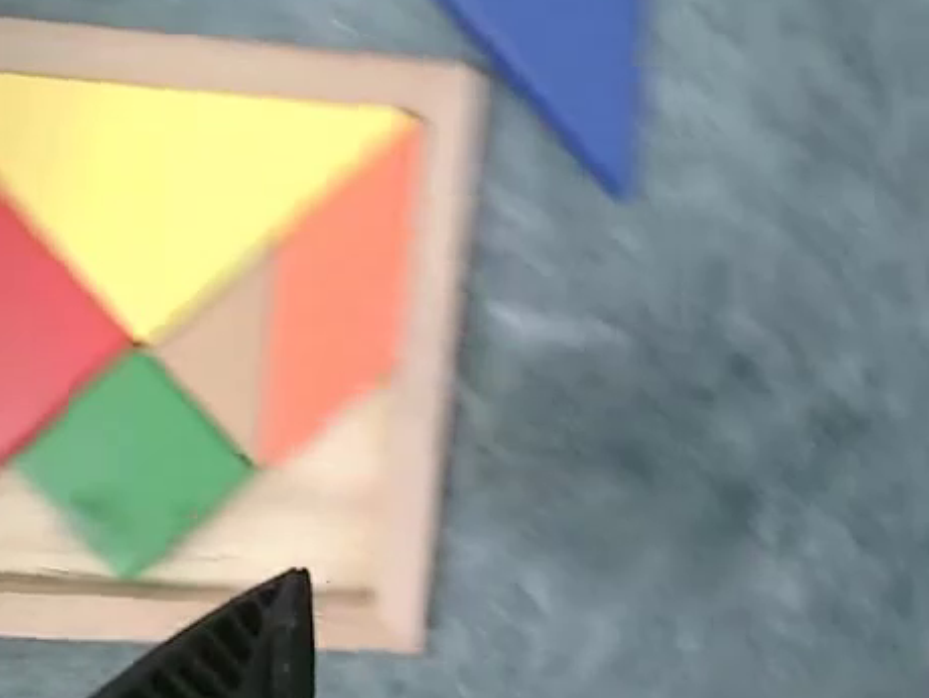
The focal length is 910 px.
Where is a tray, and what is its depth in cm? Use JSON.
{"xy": [426, 374], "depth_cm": 19.2}
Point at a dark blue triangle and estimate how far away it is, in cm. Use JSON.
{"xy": [561, 39], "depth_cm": 18.7}
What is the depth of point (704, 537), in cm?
20.8
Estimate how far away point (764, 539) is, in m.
0.209
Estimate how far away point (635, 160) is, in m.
0.196
